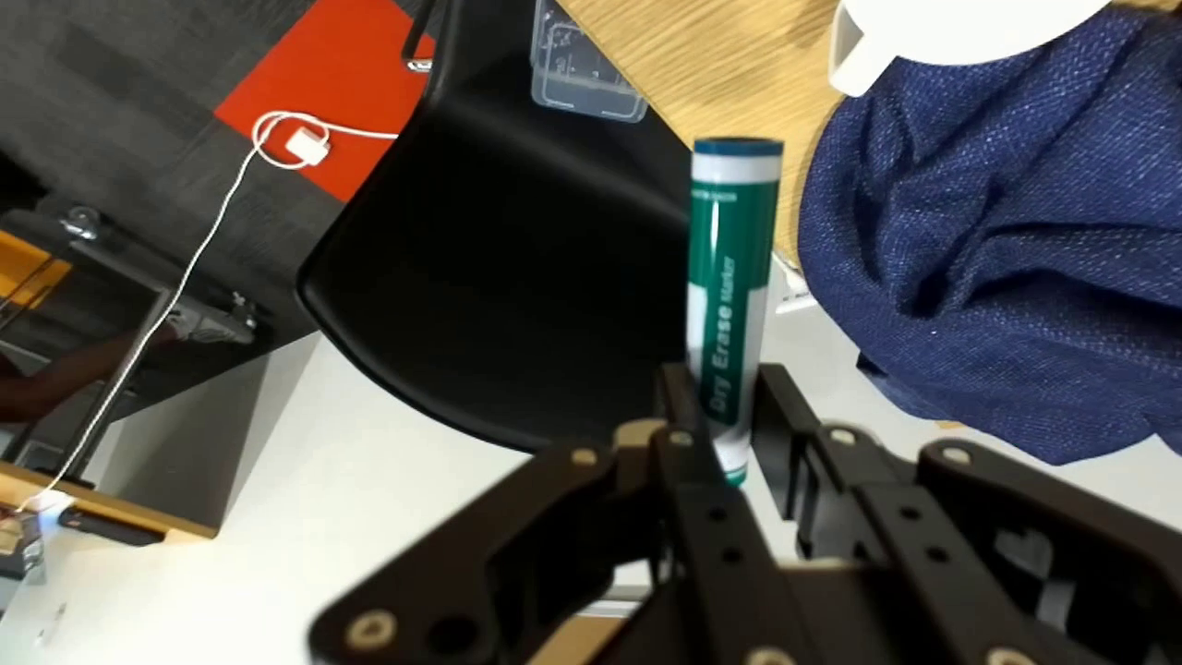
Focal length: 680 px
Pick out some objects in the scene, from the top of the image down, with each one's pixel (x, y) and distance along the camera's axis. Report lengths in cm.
clear plastic container: [571, 74], 62.0 cm
blue cloth: [998, 245], 35.3 cm
black chair: [512, 270], 72.4 cm

